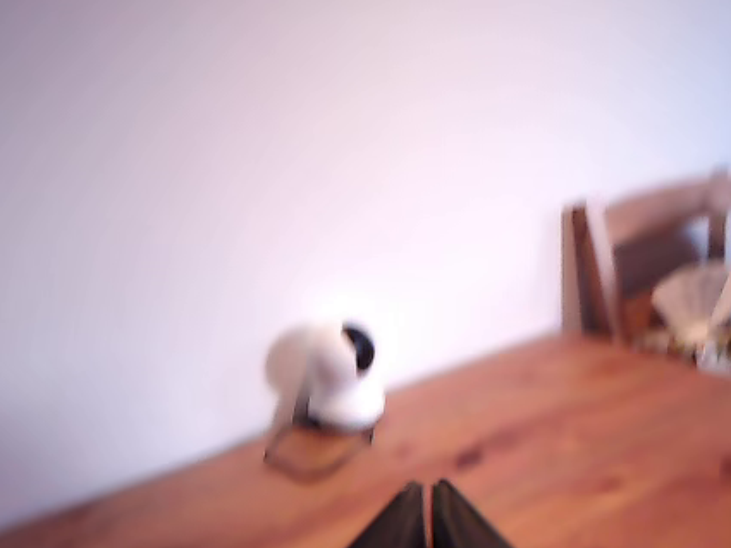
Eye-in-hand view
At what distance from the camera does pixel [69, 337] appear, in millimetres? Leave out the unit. 745
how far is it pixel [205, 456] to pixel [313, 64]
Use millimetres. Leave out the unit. 422
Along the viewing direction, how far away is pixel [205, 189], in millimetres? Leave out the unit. 780
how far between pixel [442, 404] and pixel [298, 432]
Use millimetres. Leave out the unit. 163
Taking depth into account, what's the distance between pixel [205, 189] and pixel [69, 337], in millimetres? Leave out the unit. 190
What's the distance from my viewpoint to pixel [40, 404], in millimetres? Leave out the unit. 743
